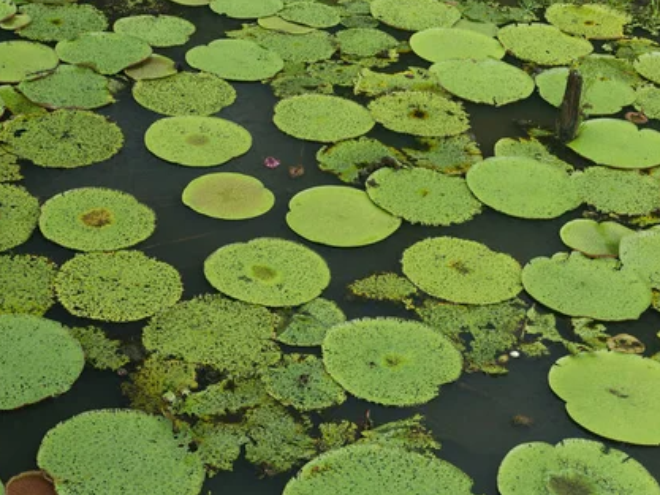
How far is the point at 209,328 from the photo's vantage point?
354cm

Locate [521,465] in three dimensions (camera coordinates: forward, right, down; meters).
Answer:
(3.13, 0.64, 0.73)

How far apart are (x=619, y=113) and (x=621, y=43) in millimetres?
964

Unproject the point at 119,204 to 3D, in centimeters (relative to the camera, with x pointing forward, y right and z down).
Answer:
(413, -94, -19)

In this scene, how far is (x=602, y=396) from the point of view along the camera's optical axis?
3446mm

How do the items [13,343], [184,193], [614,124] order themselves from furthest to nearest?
[614,124], [184,193], [13,343]

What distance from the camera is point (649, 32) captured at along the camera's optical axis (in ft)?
20.7

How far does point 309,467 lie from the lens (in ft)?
9.93

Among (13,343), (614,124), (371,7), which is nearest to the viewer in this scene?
(13,343)

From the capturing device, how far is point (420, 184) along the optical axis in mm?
4512

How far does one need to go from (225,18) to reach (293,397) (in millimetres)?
3341

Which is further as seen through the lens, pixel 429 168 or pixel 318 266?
pixel 429 168

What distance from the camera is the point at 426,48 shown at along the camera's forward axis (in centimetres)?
573

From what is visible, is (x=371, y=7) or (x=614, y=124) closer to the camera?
(x=614, y=124)

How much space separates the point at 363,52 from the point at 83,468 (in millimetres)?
3467

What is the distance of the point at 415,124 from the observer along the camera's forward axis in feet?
16.3

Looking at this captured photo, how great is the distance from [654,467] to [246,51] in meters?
3.34

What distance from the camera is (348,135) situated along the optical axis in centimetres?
484

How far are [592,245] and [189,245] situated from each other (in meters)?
1.78

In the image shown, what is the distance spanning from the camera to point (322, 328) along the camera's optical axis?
3.61 metres

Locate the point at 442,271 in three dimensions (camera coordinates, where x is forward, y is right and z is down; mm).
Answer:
(3982, 473, 101)

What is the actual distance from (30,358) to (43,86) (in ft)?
6.82

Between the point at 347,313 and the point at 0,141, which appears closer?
the point at 347,313
